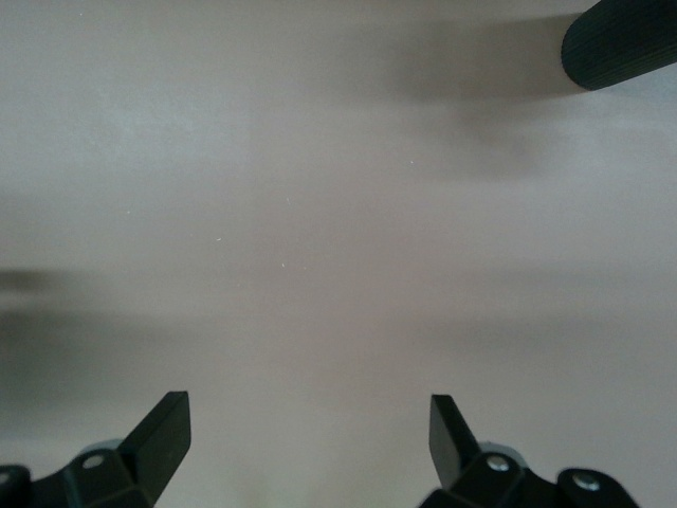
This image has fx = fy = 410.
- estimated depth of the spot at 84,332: 59.7 cm
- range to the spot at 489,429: 61.2 cm
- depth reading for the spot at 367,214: 56.0 cm
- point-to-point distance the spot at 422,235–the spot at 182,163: 34.1 cm
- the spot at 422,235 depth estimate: 56.4 cm
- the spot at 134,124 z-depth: 54.4 cm
